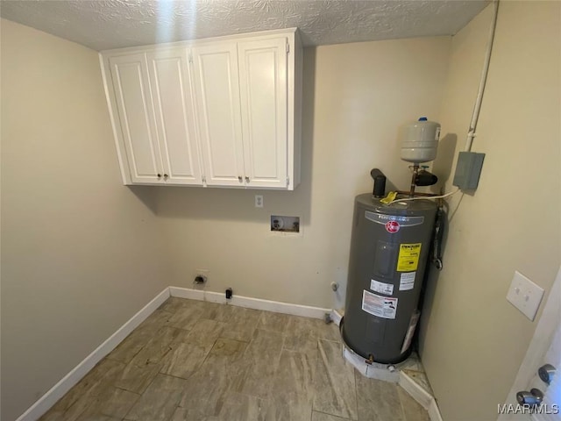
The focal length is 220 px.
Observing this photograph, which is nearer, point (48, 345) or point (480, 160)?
point (480, 160)

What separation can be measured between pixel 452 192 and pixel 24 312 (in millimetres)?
2602

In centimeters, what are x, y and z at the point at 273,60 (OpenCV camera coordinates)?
(-4, -93, 136)

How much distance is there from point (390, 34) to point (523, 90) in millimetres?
912

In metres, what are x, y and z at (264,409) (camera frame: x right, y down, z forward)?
(-0.10, 1.27, 1.40)

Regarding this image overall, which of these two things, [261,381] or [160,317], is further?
[160,317]

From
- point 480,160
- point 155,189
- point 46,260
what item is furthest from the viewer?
point 155,189

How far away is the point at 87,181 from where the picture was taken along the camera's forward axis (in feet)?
5.20

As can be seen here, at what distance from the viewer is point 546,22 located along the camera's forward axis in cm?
76

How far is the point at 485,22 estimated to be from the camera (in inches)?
42.7

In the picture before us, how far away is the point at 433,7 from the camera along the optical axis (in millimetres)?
1114

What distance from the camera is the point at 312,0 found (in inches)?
42.5

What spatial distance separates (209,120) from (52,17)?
2.98 ft

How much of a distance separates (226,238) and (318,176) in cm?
107

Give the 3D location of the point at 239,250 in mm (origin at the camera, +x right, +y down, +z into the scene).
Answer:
(-404, 395, 2168)

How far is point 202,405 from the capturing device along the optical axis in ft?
4.67

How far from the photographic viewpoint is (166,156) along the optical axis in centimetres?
171

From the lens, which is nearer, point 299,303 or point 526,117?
point 526,117

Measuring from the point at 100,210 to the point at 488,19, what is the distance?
2.64 meters

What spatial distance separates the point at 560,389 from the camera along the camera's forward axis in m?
0.64

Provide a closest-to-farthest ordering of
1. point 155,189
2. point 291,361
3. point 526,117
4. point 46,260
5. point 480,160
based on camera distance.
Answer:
1. point 526,117
2. point 480,160
3. point 46,260
4. point 291,361
5. point 155,189

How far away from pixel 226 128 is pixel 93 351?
1.98 m

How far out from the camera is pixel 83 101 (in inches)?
60.6
